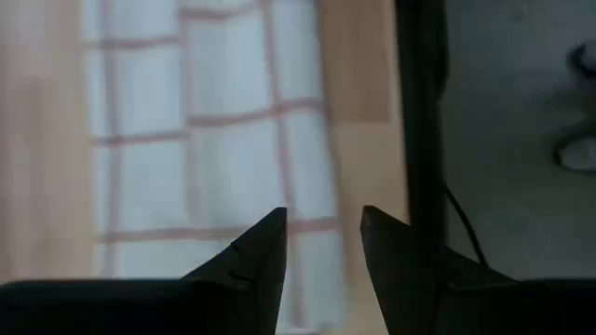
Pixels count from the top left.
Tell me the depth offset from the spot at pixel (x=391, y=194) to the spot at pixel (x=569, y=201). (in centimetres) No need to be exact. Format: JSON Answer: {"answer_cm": 49}
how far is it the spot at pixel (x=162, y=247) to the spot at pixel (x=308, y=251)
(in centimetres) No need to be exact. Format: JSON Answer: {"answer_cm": 10}
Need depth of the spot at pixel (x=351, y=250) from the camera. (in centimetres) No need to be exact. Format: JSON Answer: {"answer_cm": 19}
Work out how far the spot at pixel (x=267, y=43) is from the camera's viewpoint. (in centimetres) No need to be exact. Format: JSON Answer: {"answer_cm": 20}
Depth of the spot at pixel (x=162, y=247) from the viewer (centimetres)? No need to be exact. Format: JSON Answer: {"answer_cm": 21}
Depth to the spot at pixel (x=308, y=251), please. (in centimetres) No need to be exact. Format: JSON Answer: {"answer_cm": 19}
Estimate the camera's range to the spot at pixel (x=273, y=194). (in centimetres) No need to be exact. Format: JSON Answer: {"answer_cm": 20}
